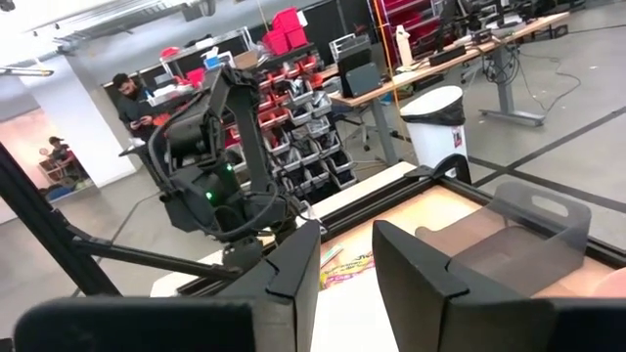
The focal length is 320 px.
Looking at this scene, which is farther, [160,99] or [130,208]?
[130,208]

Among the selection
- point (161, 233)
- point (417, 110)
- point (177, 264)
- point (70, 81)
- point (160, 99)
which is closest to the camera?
point (177, 264)

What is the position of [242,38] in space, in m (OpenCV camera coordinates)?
(-1.002, -1.936, 4.348)

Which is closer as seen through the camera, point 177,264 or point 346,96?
point 177,264

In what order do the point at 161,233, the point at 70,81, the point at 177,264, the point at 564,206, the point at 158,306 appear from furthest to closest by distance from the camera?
the point at 70,81, the point at 161,233, the point at 177,264, the point at 564,206, the point at 158,306

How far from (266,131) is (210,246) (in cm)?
109.9

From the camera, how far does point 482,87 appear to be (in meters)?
3.906

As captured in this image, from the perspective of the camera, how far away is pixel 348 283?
1.447ft

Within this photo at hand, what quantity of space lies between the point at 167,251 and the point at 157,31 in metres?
3.508

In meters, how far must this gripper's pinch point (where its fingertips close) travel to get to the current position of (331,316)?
0.365

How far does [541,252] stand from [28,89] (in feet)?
19.683

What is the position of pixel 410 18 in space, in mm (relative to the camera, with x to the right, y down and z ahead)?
(1463, -2441, 4765)

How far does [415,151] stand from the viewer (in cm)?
233.4

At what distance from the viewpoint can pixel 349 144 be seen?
3694 mm

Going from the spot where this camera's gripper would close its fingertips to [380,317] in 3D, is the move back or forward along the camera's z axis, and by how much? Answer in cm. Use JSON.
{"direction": "forward", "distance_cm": 34.4}

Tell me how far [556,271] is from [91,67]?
578.9cm

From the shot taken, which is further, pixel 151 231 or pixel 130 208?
pixel 130 208

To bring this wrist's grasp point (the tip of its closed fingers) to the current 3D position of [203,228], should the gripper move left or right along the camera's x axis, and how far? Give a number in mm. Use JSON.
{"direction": "left", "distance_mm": 154}

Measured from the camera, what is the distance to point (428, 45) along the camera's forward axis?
107.43 inches

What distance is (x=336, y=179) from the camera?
2.429m

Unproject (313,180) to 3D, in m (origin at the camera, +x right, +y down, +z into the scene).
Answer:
(-0.006, 0.017, 2.370)

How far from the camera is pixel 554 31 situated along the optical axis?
2.535 metres

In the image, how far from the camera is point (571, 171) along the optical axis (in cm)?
194.1

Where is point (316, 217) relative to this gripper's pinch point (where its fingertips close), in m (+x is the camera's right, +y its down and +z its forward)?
(-0.005, 0.076, 0.647)

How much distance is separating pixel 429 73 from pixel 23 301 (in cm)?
407.1

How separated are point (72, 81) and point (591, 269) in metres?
5.860

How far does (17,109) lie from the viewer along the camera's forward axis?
4.403 m
